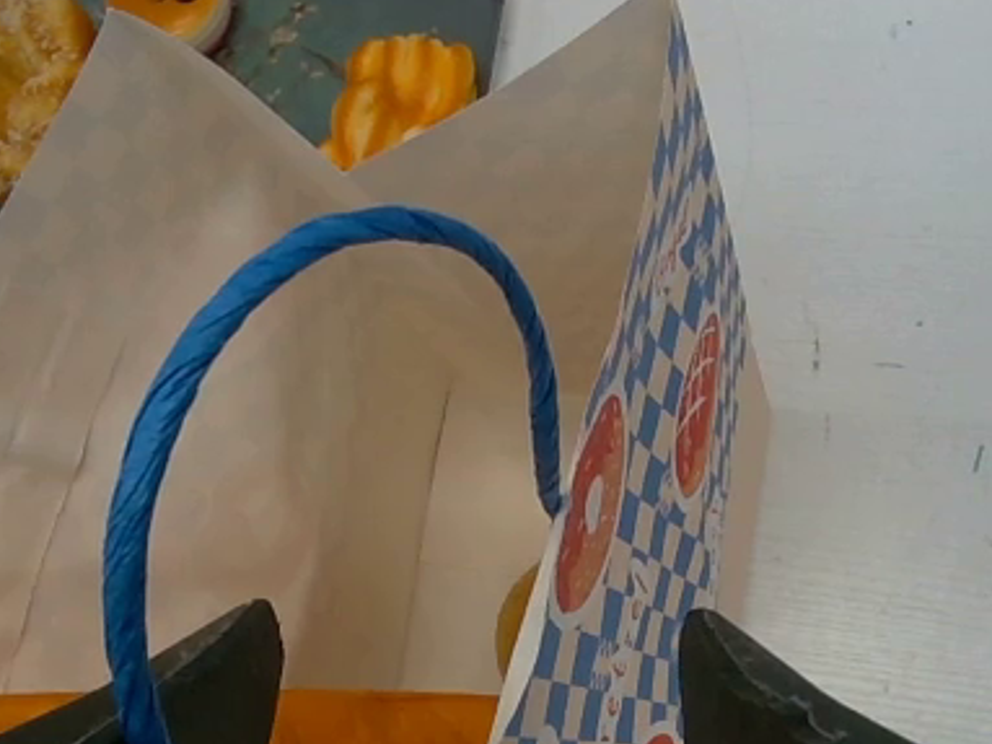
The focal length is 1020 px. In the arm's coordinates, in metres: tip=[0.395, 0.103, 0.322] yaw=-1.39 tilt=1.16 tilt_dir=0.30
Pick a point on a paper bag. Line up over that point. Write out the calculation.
Paper bag: at (117, 242)
Where the gripper would land: (515, 650)
Gap right in the picture: about -0.099 m
Gap up in the picture: about 0.097 m
Picture right, in the arm's axes = (cos(yaw), sin(yaw)) = (cos(-1.39), sin(-1.39)) = (0.180, -0.984)
Picture up, in the arm's axes = (-sin(yaw), cos(yaw)) = (0.984, 0.180)
Move = gap right * picture right + gap up * picture up = -0.099 * (0.180, -0.984) + 0.097 * (0.984, 0.180) = (0.078, 0.115) m
Goal = tip + move = (0.395, 0.103) + (0.078, 0.115) = (0.473, 0.218) m
Length of the move = sqrt(0.078^2 + 0.115^2) = 0.139 m
Lined up before moving (within 0.02 m)? 0.139 >= 0.02, so no
